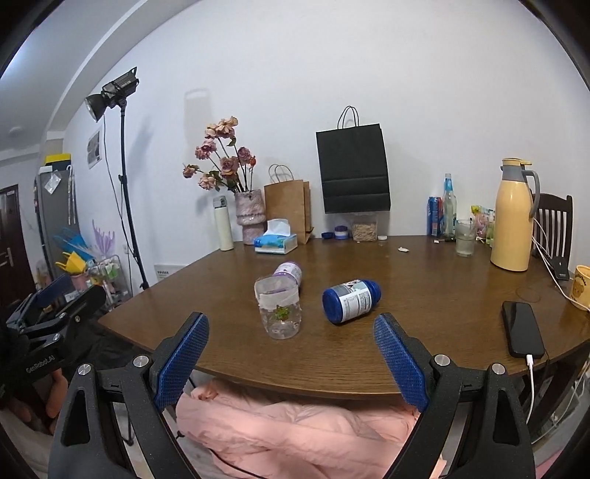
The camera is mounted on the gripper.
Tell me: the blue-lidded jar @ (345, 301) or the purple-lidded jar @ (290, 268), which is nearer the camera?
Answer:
The blue-lidded jar
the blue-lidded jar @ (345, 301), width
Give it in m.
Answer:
0.059 m
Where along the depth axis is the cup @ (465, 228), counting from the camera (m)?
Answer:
0.543 m
